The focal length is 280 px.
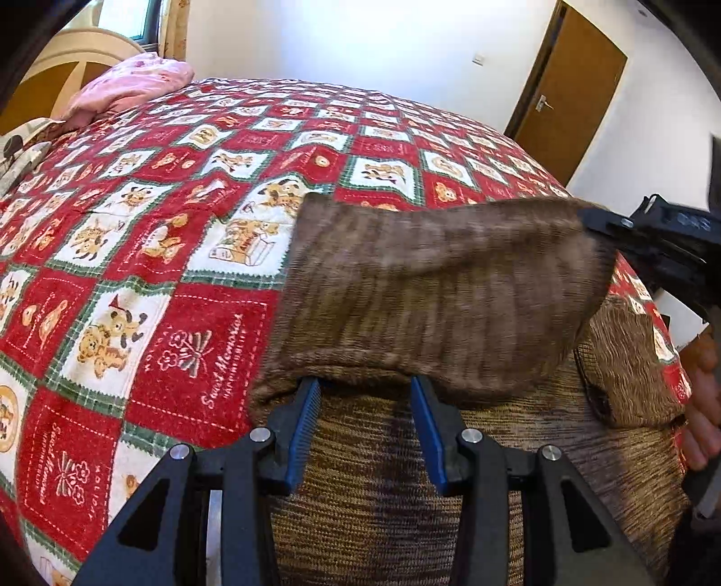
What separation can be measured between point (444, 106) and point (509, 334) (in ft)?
6.758

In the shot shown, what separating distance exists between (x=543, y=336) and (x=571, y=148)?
2.550 metres

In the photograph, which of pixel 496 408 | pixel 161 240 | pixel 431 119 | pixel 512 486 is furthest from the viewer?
pixel 431 119

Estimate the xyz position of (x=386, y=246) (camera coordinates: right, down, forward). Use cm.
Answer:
(1.5, -4.0, 17.0)

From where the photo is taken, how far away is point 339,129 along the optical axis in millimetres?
373

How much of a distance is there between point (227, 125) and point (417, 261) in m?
0.426

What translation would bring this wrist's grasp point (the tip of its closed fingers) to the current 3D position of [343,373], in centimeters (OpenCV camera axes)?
(-0.9, -0.7, -1.2)

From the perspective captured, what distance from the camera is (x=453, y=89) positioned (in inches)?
55.23

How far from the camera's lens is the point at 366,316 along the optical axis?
0.138 meters

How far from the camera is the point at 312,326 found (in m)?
0.132

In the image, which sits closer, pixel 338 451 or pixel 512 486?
pixel 512 486

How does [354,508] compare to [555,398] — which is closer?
[354,508]

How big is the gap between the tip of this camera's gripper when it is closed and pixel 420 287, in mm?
60

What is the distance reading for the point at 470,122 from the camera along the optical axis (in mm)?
827

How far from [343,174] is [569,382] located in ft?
0.929

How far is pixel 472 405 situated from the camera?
133 mm

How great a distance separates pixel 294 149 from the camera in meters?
0.294

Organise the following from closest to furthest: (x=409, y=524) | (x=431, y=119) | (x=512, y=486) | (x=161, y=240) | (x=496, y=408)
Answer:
1. (x=512, y=486)
2. (x=409, y=524)
3. (x=496, y=408)
4. (x=161, y=240)
5. (x=431, y=119)

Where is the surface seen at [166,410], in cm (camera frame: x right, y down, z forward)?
(-9.2, 4.7, 10.0)

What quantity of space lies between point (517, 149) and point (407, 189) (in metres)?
0.667

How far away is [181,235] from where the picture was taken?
175mm

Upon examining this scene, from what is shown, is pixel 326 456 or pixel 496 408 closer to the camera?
pixel 326 456

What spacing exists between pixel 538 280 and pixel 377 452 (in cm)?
12.6

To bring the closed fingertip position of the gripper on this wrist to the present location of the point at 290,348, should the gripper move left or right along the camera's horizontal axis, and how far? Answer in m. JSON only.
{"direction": "left", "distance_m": 0.033}

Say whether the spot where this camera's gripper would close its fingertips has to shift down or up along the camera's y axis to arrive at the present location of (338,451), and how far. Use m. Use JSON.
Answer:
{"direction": "down", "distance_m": 0.024}

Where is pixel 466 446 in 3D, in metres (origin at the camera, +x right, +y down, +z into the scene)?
(0.030, 0.039, 0.069)

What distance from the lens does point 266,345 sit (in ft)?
0.436
